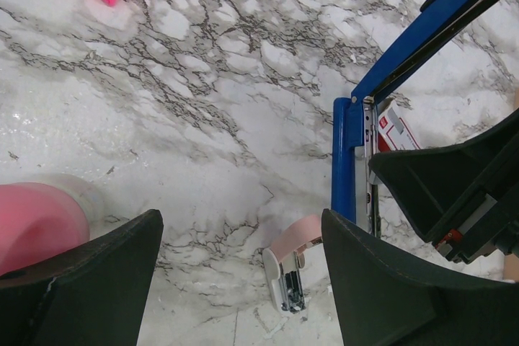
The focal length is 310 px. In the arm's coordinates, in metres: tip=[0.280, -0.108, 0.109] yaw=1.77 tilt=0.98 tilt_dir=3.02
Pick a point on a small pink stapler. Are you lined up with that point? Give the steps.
Small pink stapler: pixel (300, 237)
Where the gripper would land if lowered vertically: (191, 205)
Gap right in the picture ~ 0.056 m
Gap up in the picture ~ -0.019 m
Picture right, in the arm's axes = (cos(yaw), sin(yaw)) = (cos(1.77), sin(1.77)) = (-0.198, 0.980)
Picture up, in the arm's axes = (-sin(yaw), cos(yaw)) = (-0.980, -0.198)
Move = gap right * picture right + gap up * picture up = 0.056 * (-0.198, 0.980) + (-0.019) * (-0.980, -0.198) = (0.008, 0.059) m
Target = tip + move = (0.280, -0.108) + (0.008, 0.059) = (0.288, -0.049) m
Length of the move = sqrt(0.008**2 + 0.059**2) = 0.060 m
Lined up (within 0.02 m)? 0.060 >= 0.02, so no
